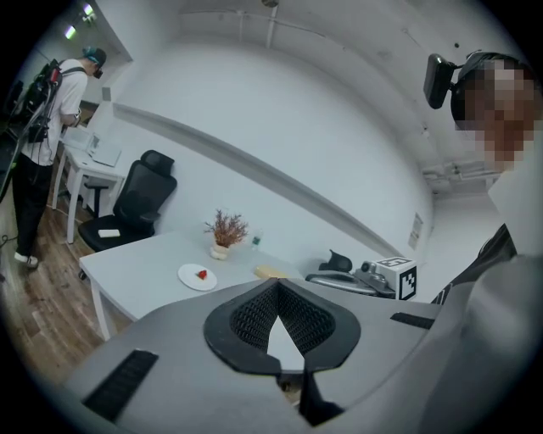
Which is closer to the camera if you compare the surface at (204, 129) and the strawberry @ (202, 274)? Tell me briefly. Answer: the strawberry @ (202, 274)
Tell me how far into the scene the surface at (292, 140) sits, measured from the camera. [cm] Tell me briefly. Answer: Roughly 102.0 cm from the viewpoint.
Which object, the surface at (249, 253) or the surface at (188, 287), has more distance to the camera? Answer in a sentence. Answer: The surface at (249, 253) is farther.
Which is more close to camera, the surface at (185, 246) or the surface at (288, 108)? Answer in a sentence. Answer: Pretty sure it's the surface at (185, 246).
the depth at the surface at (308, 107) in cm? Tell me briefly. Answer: Close to 101.9 cm.
